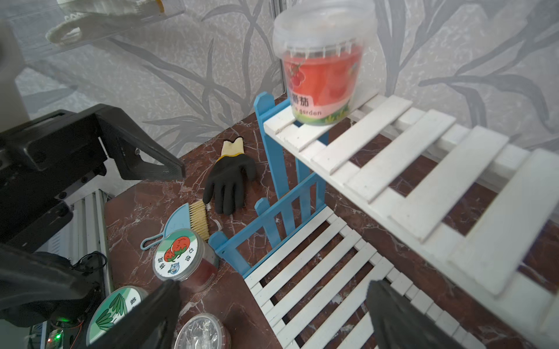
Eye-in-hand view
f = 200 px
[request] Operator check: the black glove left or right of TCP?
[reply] left
